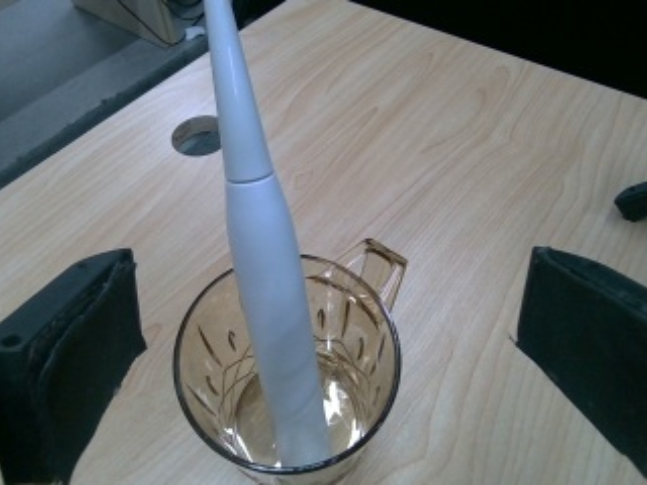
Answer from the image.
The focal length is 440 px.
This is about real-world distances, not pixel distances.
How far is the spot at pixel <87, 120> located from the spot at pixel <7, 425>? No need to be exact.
Approximately 145 cm.

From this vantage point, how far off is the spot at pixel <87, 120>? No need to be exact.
It's about 128 cm away.

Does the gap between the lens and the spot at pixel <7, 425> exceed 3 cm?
Yes.

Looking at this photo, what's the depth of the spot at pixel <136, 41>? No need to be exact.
Estimated at 152 cm.

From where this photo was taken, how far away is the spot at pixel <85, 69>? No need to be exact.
Somewhere near 143 cm.

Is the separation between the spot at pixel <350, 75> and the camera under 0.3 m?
No.

